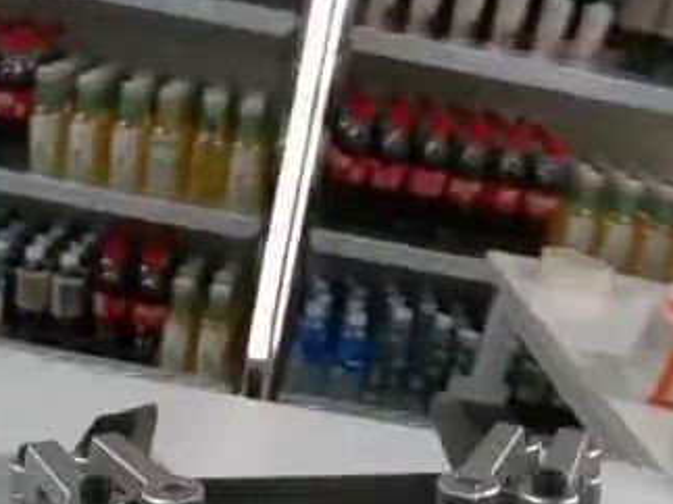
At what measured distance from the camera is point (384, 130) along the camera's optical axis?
4.081ft

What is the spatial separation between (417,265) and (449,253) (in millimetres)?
59

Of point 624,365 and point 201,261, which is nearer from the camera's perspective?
point 624,365

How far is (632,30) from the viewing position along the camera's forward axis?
1.226 metres

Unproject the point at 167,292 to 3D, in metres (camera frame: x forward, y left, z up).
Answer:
(1.288, 0.322, -0.077)

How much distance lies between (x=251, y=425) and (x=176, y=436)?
0.057 meters

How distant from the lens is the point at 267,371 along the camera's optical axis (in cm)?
123.9

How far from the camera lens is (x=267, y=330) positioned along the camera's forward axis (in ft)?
3.941

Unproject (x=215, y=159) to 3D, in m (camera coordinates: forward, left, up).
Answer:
(1.226, 0.218, 0.165)

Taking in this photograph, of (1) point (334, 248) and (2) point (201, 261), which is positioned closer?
(1) point (334, 248)

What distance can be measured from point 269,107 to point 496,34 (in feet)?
1.357

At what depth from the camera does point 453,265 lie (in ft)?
4.127

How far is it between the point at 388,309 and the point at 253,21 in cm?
57.6

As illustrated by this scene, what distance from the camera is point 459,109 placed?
1.448 metres

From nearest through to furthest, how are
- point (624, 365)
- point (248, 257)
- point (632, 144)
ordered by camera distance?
point (624, 365) → point (248, 257) → point (632, 144)

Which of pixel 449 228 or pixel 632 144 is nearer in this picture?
pixel 449 228

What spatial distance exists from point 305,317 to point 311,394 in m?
0.159

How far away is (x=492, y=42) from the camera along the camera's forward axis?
122.8cm

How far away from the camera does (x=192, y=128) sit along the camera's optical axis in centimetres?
123.4

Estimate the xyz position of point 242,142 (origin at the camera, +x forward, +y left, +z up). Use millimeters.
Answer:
(1217, 168, 193)

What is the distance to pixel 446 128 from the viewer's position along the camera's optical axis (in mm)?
1266

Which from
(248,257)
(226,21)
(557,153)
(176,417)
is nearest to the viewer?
(176,417)

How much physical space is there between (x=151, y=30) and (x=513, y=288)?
38.38 inches
